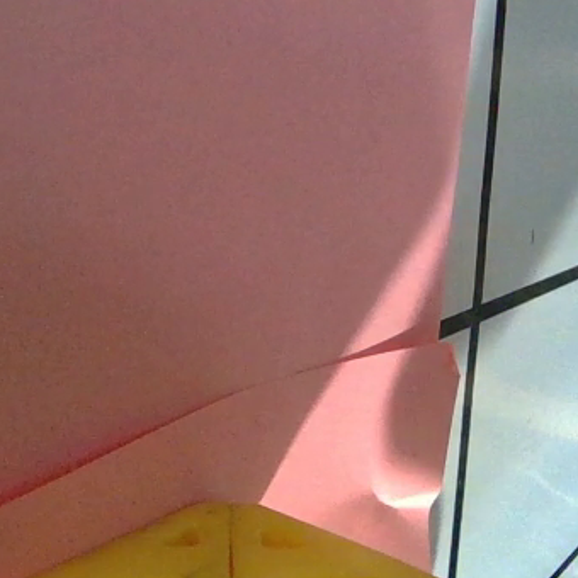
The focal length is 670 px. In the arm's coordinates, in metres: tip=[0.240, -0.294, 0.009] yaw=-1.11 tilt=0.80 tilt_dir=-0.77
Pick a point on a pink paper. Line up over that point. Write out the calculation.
Pink paper: at (90, 158)
Where the gripper would land: (215, 536)
Gap right in the picture ≈ -0.018 m
Gap up in the picture ≈ 0.053 m
Picture right, in the arm's axes = (cos(yaw), sin(yaw)) = (cos(-1.11), sin(-1.11)) = (0.445, -0.896)
Picture up, in the arm's axes = (-sin(yaw), cos(yaw)) = (0.896, 0.445)
Move = gap right · picture right + gap up · picture up = -0.018 · (0.445, -0.896) + 0.053 · (0.896, 0.445) = (0.039, 0.040) m
New position = tip + move = (0.240, -0.294) + (0.039, 0.040) = (0.279, -0.254) m
Distance to move = √(0.039² + 0.040²) = 0.056 m
Already lined up (within 0.02 m)? 0.056 ≥ 0.02, so no
